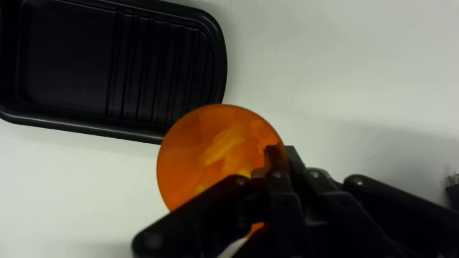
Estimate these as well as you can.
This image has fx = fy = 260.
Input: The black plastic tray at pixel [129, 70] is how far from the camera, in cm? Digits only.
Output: 31.4
